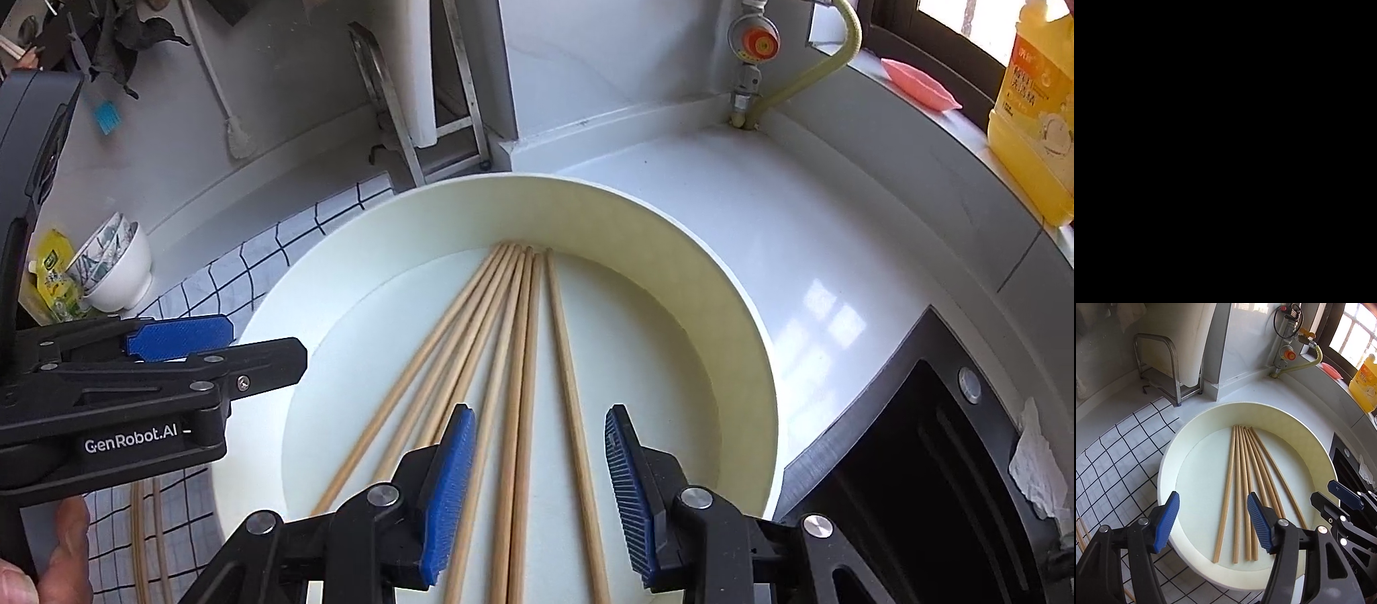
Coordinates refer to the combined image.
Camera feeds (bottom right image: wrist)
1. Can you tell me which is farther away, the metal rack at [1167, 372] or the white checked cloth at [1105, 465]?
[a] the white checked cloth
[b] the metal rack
[b]
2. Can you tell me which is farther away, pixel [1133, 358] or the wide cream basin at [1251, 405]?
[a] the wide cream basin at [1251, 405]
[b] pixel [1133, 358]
[b]
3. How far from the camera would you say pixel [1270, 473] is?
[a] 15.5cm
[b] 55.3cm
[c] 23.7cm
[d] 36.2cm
[c]
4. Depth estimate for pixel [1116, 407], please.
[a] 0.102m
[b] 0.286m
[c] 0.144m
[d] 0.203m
[b]
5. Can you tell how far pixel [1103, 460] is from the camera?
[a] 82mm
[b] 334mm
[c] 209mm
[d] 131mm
[c]
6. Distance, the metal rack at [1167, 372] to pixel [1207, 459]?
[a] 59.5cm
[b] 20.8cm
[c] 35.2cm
[b]
